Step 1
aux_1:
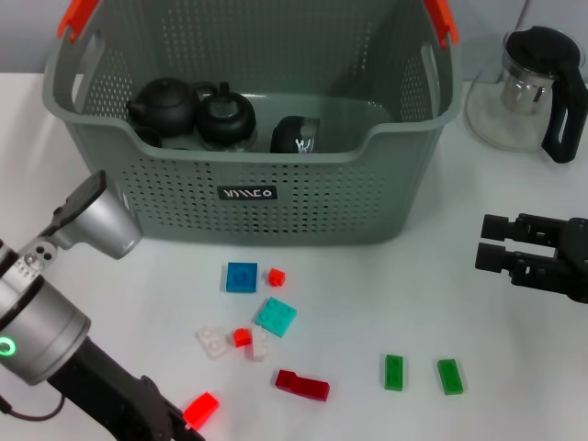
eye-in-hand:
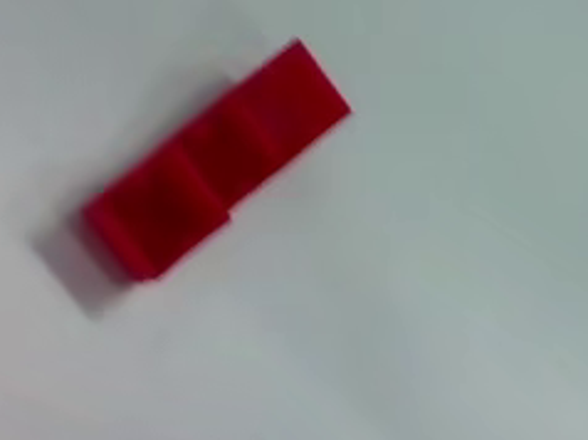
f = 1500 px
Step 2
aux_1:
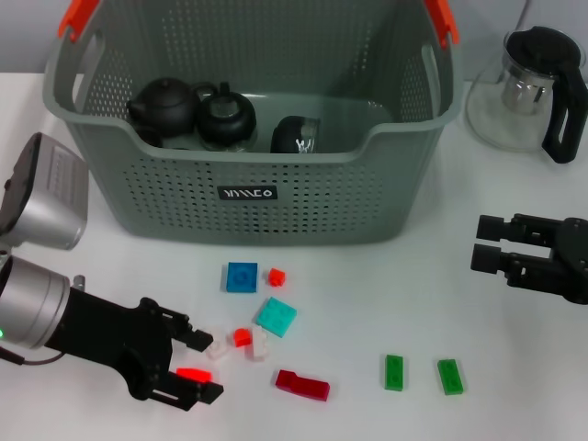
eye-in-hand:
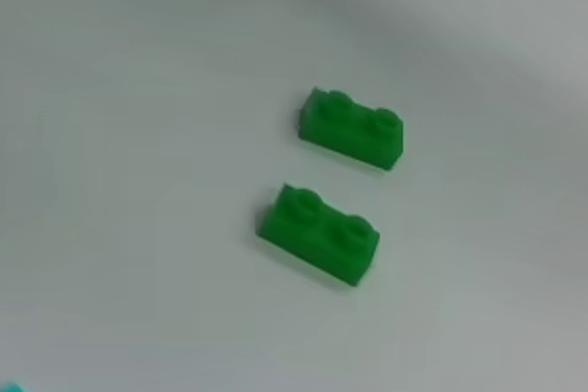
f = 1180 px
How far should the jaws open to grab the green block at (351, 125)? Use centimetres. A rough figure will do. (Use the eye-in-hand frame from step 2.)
2 centimeters.
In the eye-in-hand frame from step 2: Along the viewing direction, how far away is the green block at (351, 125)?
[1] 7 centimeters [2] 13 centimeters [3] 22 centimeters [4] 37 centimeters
[4]
